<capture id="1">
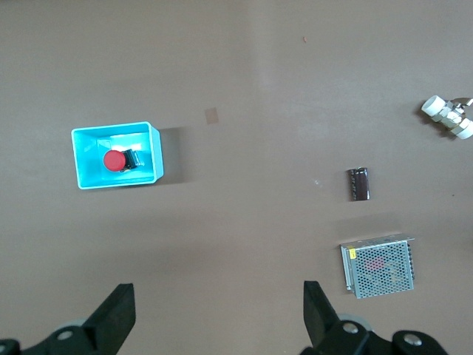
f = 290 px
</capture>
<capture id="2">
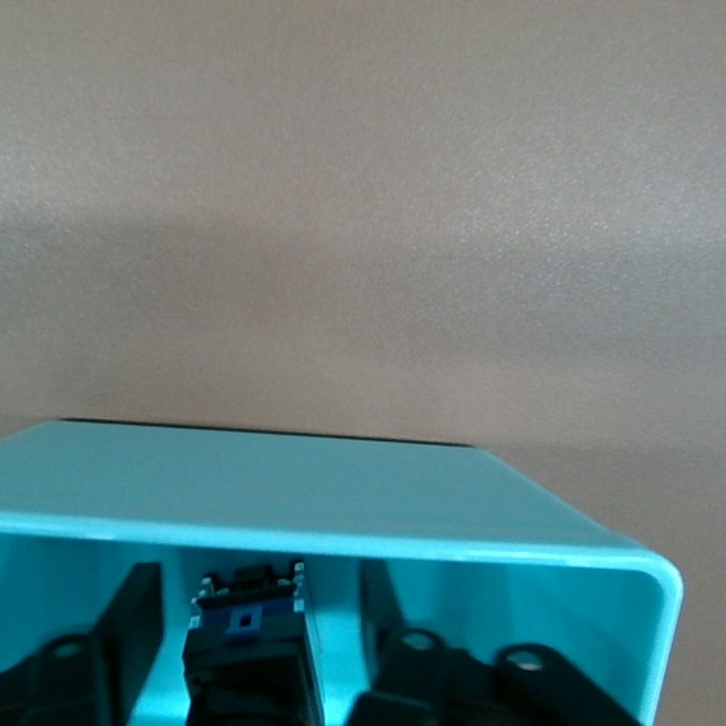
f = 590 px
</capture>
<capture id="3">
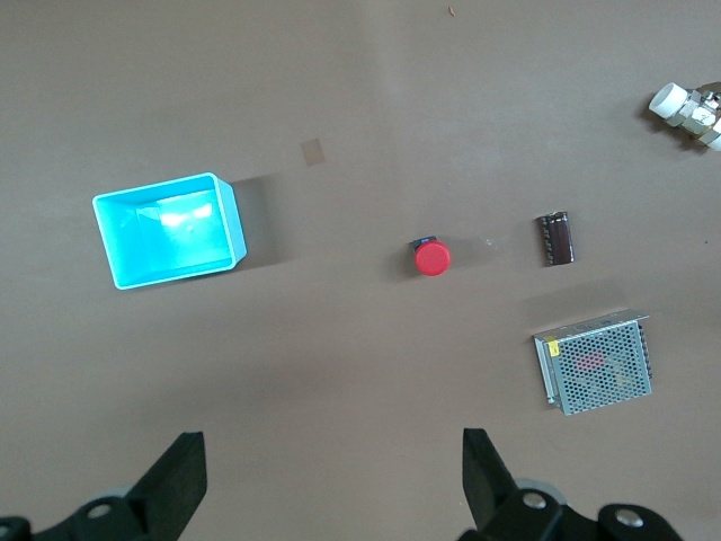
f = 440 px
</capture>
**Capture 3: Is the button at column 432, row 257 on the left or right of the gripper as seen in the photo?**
right

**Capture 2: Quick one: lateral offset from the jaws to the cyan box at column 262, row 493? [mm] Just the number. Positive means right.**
+4

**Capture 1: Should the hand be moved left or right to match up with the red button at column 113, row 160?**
left

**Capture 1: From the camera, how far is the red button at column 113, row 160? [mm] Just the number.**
501

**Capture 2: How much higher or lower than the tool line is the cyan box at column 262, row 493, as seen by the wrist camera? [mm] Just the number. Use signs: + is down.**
-43

